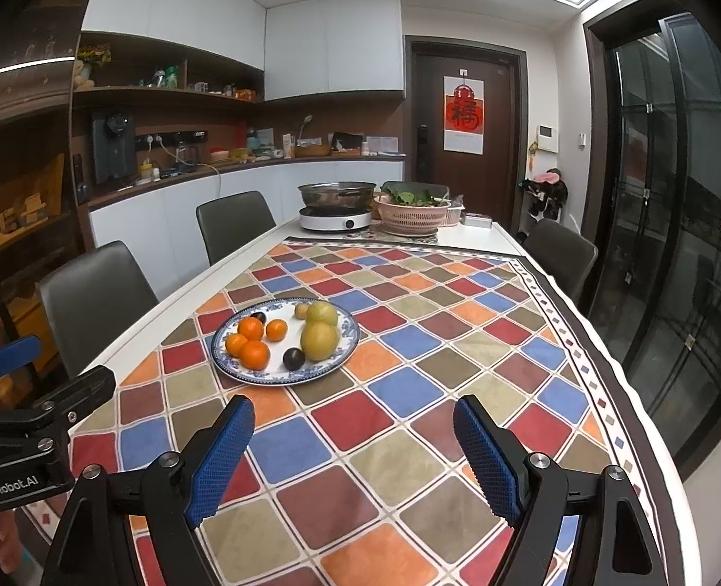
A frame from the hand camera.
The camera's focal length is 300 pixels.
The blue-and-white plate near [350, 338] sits 43 cm from the camera.
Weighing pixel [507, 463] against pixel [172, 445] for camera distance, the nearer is pixel [507, 463].
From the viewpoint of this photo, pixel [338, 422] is 30 cm away.
